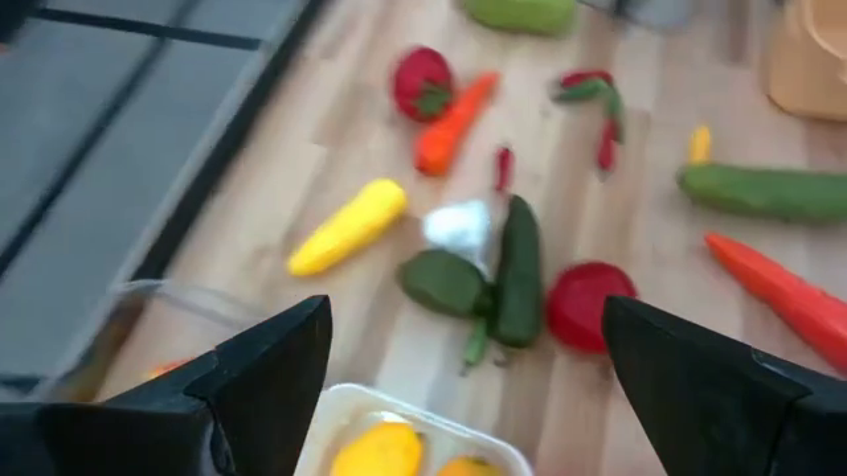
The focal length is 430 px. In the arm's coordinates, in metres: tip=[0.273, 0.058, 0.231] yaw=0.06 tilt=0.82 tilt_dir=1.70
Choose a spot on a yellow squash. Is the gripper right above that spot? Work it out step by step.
Yellow squash: at (360, 222)
Spot straight below the gripper: (465, 412)
Gap right in the image: about -0.083 m
Gap up in the image: about 0.148 m
Image right, in the arm's axes = (cos(yaw), sin(yaw)) = (cos(0.06), sin(0.06)) = (0.998, 0.060)
Image up, in the arm's axes = (-sin(yaw), cos(yaw)) = (-0.060, 0.998)
Move = gap right * image right + gap up * image up = -0.083 * (0.998, 0.060) + 0.148 * (-0.060, 0.998) = (-0.092, 0.143) m
New position = tip + move = (0.273, 0.058) + (-0.092, 0.143) = (0.181, 0.201) m
Distance to move = sqrt((-0.092)^2 + 0.143^2) = 0.170 m
Lined up (within 0.02 m)? 0.170 >= 0.02, so no
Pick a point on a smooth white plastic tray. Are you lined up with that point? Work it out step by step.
Smooth white plastic tray: at (354, 407)
Spot straight below the gripper: (465, 412)
Gap right in the image: about -0.076 m
Gap up in the image: about -0.001 m
Image right, in the arm's axes = (cos(yaw), sin(yaw)) = (cos(0.06), sin(0.06)) = (0.998, 0.060)
Image up, in the arm's axes = (-sin(yaw), cos(yaw)) = (-0.060, 0.998)
Move = gap right * image right + gap up * image up = -0.076 * (0.998, 0.060) + (-0.001) * (-0.060, 0.998) = (-0.076, -0.006) m
New position = tip + move = (0.273, 0.058) + (-0.076, -0.006) = (0.197, 0.052) m
Distance to move = sqrt((-0.076)^2 + (-0.006)^2) = 0.076 m
Lined up (within 0.02 m)? 0.076 >= 0.02, so no
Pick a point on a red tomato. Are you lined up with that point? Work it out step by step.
Red tomato: at (596, 279)
Spot straight below the gripper: (465, 412)
Gap right in the image: about 0.095 m
Gap up in the image: about 0.080 m
Image right, in the arm's axes = (cos(yaw), sin(yaw)) = (cos(0.06), sin(0.06)) = (0.998, 0.060)
Image up, in the arm's axes = (-sin(yaw), cos(yaw)) = (-0.060, 0.998)
Move = gap right * image right + gap up * image up = 0.095 * (0.998, 0.060) + 0.080 * (-0.060, 0.998) = (0.090, 0.086) m
New position = tip + move = (0.273, 0.058) + (0.090, 0.086) = (0.363, 0.144) m
Distance to move = sqrt(0.090^2 + 0.086^2) = 0.124 m
Lined up (within 0.02 m)? 0.124 >= 0.02, so no
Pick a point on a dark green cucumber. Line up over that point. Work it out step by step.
Dark green cucumber: at (792, 196)
Spot straight below the gripper: (465, 412)
Gap right in the image: about 0.266 m
Gap up in the image: about 0.153 m
Image right, in the arm's axes = (cos(yaw), sin(yaw)) = (cos(0.06), sin(0.06)) = (0.998, 0.060)
Image up, in the arm's axes = (-sin(yaw), cos(yaw)) = (-0.060, 0.998)
Move = gap right * image right + gap up * image up = 0.266 * (0.998, 0.060) + 0.153 * (-0.060, 0.998) = (0.256, 0.169) m
New position = tip + move = (0.273, 0.058) + (0.256, 0.169) = (0.529, 0.227) m
Distance to move = sqrt(0.256^2 + 0.169^2) = 0.307 m
Lined up to begin with (within 0.02 m)? 0.307 >= 0.02, so no
